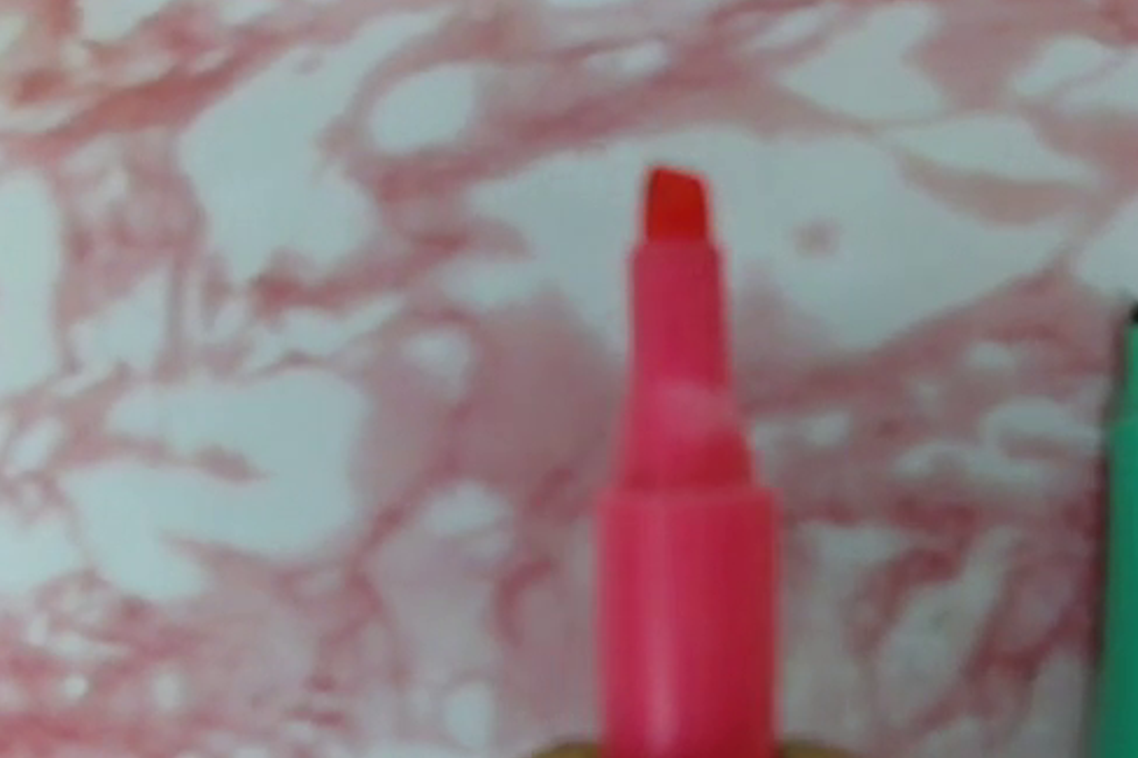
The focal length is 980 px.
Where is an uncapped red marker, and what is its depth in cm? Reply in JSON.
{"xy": [682, 584], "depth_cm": 7.5}
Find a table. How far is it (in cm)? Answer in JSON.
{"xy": [292, 229], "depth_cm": 22.3}
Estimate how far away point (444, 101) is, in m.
0.233
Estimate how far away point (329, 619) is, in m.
0.186
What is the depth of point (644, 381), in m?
0.084
